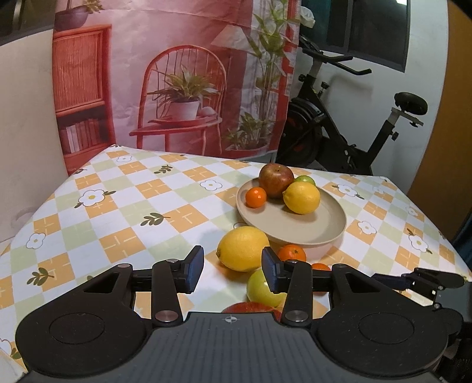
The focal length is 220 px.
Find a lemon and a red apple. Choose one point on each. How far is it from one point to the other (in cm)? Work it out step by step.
Lemon: pixel (239, 249), depth ≈ 24.5 cm
Red apple: pixel (276, 177), depth ≈ 38.1 cm
Offset in the image plane ≈ 11.7 cm
Depth offset = 38.1 - 24.5 = 13.6 cm
Straight-line distance = √(offset in the image plane² + depth offset²) = √(11.7² + 13.6²) = 17.9 cm
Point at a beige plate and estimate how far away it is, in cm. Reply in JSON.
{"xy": [317, 228], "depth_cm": 35.4}
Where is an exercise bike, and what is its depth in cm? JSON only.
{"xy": [303, 146], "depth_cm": 140.0}
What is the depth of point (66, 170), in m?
0.787
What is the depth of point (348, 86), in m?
1.249
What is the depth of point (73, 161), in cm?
65.9
